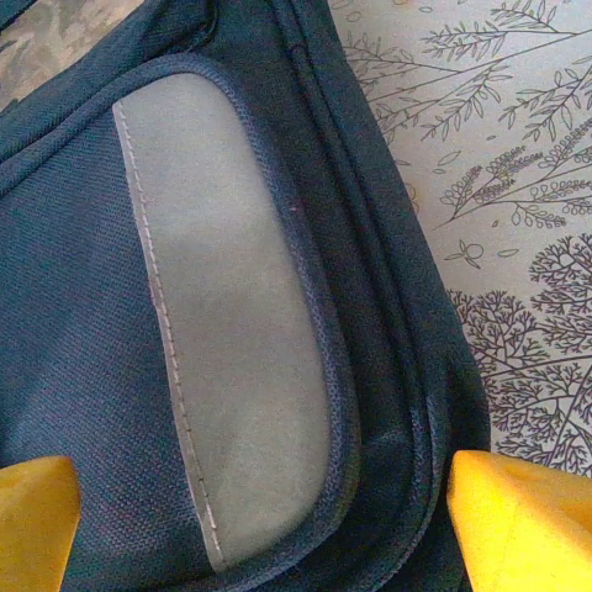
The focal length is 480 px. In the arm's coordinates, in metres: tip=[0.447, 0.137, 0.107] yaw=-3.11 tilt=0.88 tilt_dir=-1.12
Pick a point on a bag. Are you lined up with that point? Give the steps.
Bag: pixel (170, 280)
Spot straight below the gripper: (263, 479)
Offset right in the image ≈ -0.016 m
Offset up in the image ≈ 0.042 m
Image right, in the arm's axes = (cos(yaw), sin(yaw)) = (cos(-3.11), sin(-3.11)) = (-1.000, -0.032)
Image up, in the arm's axes = (-sin(yaw), cos(yaw)) = (0.032, -1.000)
Move = offset right × image right + offset up × image up = -0.016 × (-1.000, -0.032) + 0.042 × (0.032, -1.000) = (0.017, -0.041) m
Target = tip + move = (0.447, 0.137) + (0.017, -0.041) = (0.464, 0.096) m
Length of the move = √(0.017² + (-0.041)²) = 0.044 m
Lined up (within 0.02 m)? 0.044 ≥ 0.02, so no
